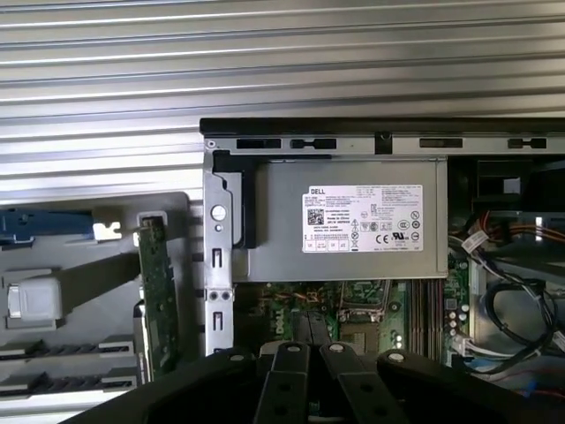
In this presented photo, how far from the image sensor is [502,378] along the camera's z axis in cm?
37.8

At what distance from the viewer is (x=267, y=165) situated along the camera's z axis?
0.223 m

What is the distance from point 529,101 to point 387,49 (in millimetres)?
163

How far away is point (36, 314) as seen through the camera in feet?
0.772

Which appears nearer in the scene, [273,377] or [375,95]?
[273,377]

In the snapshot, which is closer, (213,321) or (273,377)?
(273,377)

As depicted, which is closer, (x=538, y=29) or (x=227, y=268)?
(x=227, y=268)

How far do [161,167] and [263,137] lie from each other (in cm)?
20.4

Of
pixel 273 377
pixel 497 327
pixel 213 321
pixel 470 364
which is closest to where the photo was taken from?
pixel 273 377

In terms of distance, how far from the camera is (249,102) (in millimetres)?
375

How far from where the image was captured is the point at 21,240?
24.9cm

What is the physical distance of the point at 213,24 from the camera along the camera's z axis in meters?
0.373

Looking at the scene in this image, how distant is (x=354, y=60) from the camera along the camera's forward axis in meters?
0.373

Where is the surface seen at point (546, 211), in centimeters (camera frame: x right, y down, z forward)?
(19.9, -0.3, 26.1)

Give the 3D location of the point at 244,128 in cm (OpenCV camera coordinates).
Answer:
(-2.3, -5.3, 21.1)

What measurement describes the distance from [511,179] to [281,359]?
0.206 m

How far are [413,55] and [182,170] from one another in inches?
10.94

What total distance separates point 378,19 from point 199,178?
25.7cm

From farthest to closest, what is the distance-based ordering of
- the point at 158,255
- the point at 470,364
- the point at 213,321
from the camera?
the point at 470,364
the point at 158,255
the point at 213,321

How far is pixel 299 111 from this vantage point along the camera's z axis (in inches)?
14.76

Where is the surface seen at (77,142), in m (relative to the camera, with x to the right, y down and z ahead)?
(-0.224, -0.079, 0.377)

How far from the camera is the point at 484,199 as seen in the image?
22.9cm
